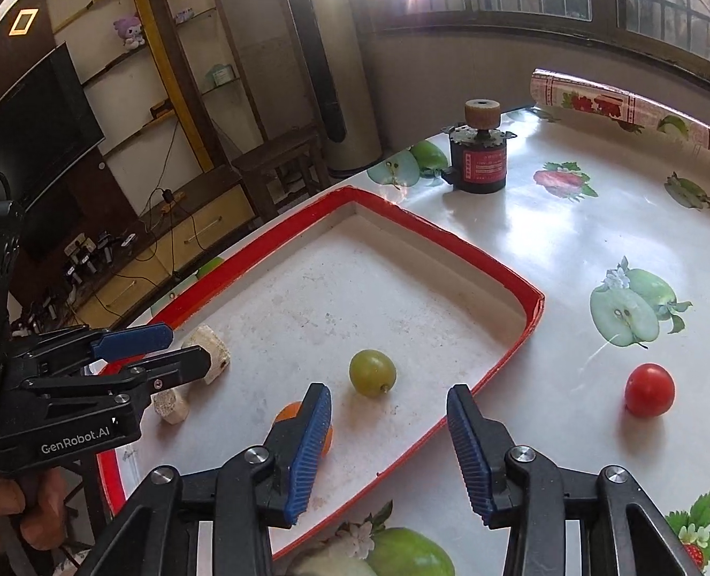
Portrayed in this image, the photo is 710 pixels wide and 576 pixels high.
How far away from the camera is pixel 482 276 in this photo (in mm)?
212

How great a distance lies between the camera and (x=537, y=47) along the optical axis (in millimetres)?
906

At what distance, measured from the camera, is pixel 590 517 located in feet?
0.171

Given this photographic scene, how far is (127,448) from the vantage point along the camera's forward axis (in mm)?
195

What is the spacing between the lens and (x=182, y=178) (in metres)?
1.770

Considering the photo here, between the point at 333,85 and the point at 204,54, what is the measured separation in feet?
2.622

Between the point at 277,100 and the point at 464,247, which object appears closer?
the point at 464,247

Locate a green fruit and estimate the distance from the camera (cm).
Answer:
[373,373], 17.4 cm

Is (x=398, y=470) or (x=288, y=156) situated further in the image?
(x=288, y=156)

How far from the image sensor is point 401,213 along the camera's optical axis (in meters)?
0.254

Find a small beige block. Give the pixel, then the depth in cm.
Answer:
[170, 405], 19.2 cm

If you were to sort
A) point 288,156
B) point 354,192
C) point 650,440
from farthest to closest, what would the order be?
point 288,156 > point 354,192 > point 650,440

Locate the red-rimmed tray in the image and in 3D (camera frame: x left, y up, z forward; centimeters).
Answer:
[531,313], at (-10.7, -1.5, 18.0)

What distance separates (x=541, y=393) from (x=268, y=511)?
0.535 ft

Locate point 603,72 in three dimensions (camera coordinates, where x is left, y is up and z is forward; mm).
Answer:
(-869, 818, 744)

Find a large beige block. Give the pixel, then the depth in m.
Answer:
(218,356), 0.209 m

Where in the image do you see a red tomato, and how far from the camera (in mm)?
[649, 389], 118 mm

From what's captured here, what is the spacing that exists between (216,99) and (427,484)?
6.674 ft

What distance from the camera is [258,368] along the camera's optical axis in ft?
0.716

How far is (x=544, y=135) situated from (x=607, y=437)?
40.9 centimetres

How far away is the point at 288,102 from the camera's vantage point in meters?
1.762

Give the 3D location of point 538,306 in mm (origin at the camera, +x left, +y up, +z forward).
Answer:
(-105, -10, 168)
